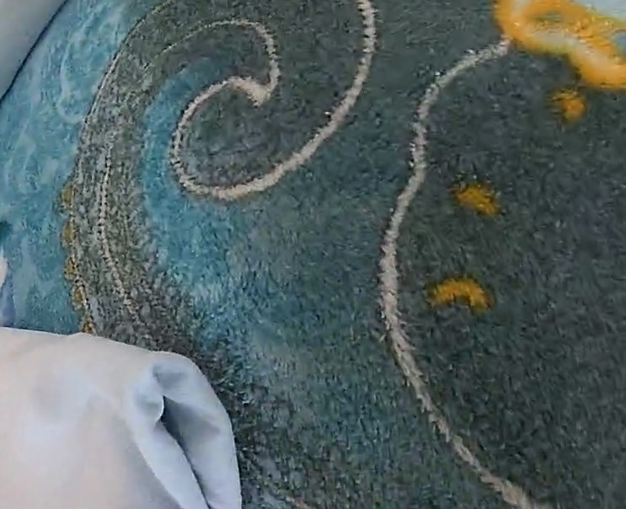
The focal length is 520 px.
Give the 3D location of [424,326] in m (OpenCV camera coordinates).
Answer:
(0.026, 0.016, 0.120)

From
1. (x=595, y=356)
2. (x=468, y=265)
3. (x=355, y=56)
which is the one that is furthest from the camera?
(x=355, y=56)

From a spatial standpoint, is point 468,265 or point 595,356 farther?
point 468,265

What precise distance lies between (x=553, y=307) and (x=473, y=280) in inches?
0.77

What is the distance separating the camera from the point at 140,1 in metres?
0.205

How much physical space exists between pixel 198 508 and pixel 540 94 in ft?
0.466

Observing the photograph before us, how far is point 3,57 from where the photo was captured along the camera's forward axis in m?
0.240

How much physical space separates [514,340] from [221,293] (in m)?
0.089

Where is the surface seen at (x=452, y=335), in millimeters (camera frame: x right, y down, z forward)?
(32, 17, 115)

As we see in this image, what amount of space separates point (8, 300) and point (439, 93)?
0.240m

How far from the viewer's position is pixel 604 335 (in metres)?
0.095

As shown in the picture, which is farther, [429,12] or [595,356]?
[429,12]

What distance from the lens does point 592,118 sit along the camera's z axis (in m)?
0.102

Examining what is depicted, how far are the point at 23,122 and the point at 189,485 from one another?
231mm

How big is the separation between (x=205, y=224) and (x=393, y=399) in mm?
83

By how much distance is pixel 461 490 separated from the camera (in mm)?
106

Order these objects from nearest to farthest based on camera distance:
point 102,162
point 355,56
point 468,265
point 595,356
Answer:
point 595,356, point 468,265, point 355,56, point 102,162

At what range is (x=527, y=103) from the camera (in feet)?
0.366

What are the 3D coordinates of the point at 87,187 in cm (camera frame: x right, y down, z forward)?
(-9.5, -3.3, 21.0)

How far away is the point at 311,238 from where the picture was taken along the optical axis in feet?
0.465

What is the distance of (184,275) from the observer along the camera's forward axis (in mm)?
168

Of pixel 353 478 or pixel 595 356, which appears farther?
pixel 353 478

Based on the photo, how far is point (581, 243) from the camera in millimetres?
101
